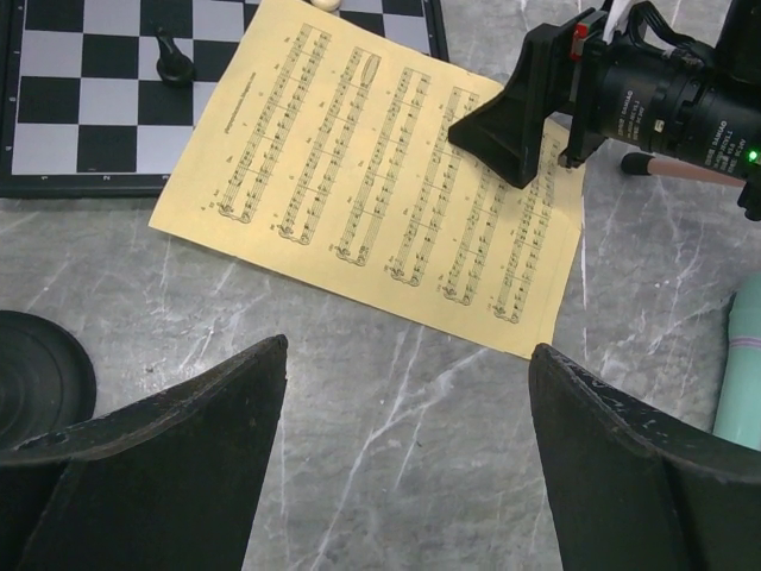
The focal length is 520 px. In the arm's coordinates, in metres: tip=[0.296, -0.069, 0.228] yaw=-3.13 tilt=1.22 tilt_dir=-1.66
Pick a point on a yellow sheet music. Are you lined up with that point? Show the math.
Yellow sheet music: pixel (322, 184)
Where the gripper would land if lowered straight down: (337, 410)
Gap right in the image ≈ -0.022 m
Gap up in the image ≈ 0.154 m
Image right, in the arm's axes = (cos(yaw), sin(yaw)) = (cos(-3.13), sin(-3.13)) = (-1.000, -0.012)
Image up, in the arm's axes = (-sin(yaw), cos(yaw)) = (0.012, -1.000)
Move = gap right × image right + gap up × image up = -0.022 × (-1.000, -0.012) + 0.154 × (0.012, -1.000) = (0.024, -0.154) m
New position = tip + move = (0.296, -0.069) + (0.024, -0.154) = (0.320, -0.223) m
Distance to move = √(0.024² + (-0.154)²) = 0.156 m
Lined up (within 0.02 m)? 0.156 ≥ 0.02, so no
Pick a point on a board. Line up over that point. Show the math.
Board: pixel (90, 125)
Where the gripper would land if lowered straight down: (337, 410)
Gap right in the image ≈ -0.177 m
Gap up in the image ≈ 0.178 m
Image right, in the arm's axes = (cos(yaw), sin(yaw)) = (cos(-3.13), sin(-3.13)) = (-1.000, -0.012)
Image up, in the arm's axes = (-sin(yaw), cos(yaw)) = (0.012, -1.000)
Move = gap right × image right + gap up × image up = -0.177 × (-1.000, -0.012) + 0.178 × (0.012, -1.000) = (0.179, -0.176) m
New position = tip + move = (0.296, -0.069) + (0.179, -0.176) = (0.475, -0.245) m
Distance to move = √(0.179² + (-0.176)²) = 0.251 m
Lined up before moving (within 0.02 m)? 0.251 ≥ 0.02, so no
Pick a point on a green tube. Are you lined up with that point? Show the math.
Green tube: pixel (760, 327)
Where the gripper would land if lowered straight down: (337, 410)
Gap right in the image ≈ 0.325 m
Gap up in the image ≈ 0.070 m
Image right, in the arm's axes = (cos(yaw), sin(yaw)) = (cos(-3.13), sin(-3.13)) = (-1.000, -0.012)
Image up, in the arm's axes = (-sin(yaw), cos(yaw)) = (0.012, -1.000)
Move = gap right × image right + gap up × image up = 0.325 × (-1.000, -0.012) + 0.070 × (0.012, -1.000) = (-0.324, -0.074) m
New position = tip + move = (0.296, -0.069) + (-0.324, -0.074) = (-0.028, -0.143) m
Distance to move = √((-0.324)² + (-0.074)²) = 0.332 m
Lined up (within 0.02 m)? 0.332 ≥ 0.02, so no
